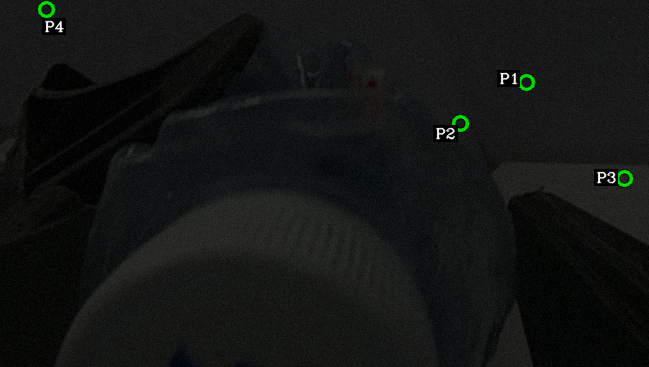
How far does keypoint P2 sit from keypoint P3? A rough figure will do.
About 240 millimeters.
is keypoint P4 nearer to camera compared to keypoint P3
Yep.
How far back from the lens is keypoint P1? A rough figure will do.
About 892 millimeters.
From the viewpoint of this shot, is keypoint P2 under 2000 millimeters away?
Yep.
